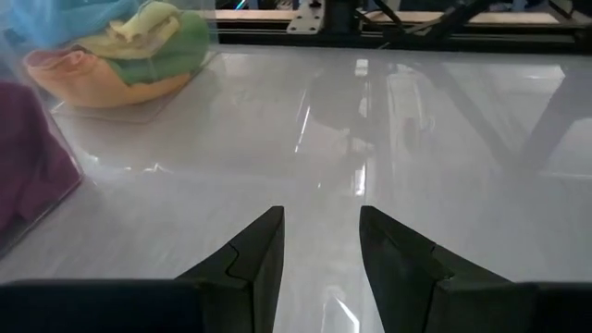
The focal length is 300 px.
Suppose the image is mirrored across its horizontal midline. Is the orange towel @ (x=75, y=74) then right or left of centre? Answer: left
If air were blown at the cloth @ (x=40, y=176) from the outside inward toward the photo's middle, which way would the cloth @ (x=40, y=176) be pushed, right or left? Answer: right
If this photo were placed immediately to the left of another photo, would the cloth @ (x=40, y=176) be closer to the join than to this photo's outer edge? Answer: no
